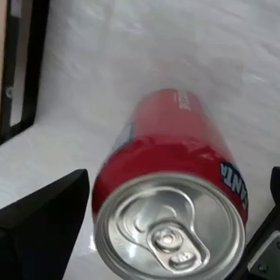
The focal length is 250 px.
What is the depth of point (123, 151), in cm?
9.6
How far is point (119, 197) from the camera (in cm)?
8.5
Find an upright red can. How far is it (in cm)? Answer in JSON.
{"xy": [171, 187], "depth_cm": 8.4}
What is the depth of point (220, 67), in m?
0.18
